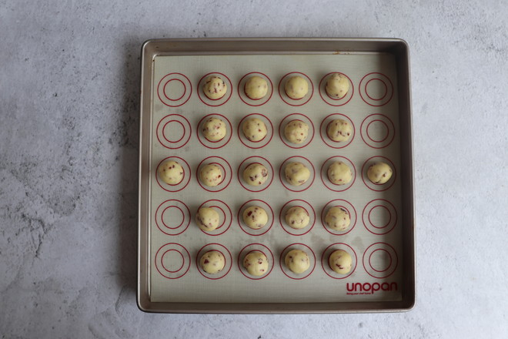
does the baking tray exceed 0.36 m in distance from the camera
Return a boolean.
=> true
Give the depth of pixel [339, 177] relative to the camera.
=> Around 0.526 m.
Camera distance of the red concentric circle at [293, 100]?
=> Its depth is about 0.548 m.
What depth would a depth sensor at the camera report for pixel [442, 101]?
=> It's 0.561 m away.
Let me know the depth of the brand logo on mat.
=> 0.537 m, roughly.
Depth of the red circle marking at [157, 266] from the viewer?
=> Around 0.536 m.
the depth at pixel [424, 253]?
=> I'd say 0.552 m.
